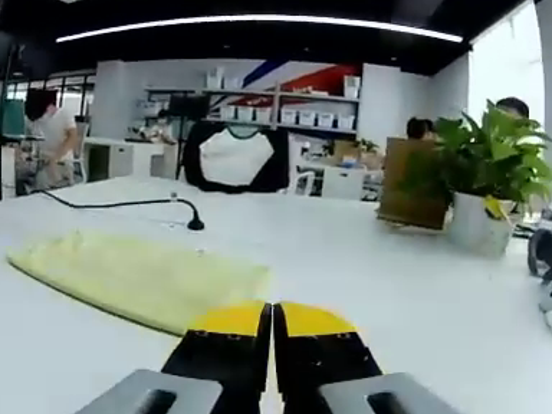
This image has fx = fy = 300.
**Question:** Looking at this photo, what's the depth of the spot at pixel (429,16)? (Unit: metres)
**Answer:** Close to 2.97 m.

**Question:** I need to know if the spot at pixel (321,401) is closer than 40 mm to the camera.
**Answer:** no

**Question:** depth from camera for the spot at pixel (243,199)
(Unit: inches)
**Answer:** Roughly 40 in.

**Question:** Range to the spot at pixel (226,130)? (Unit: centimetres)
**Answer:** 132 cm or so.

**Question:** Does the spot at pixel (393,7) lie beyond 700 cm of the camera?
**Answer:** no

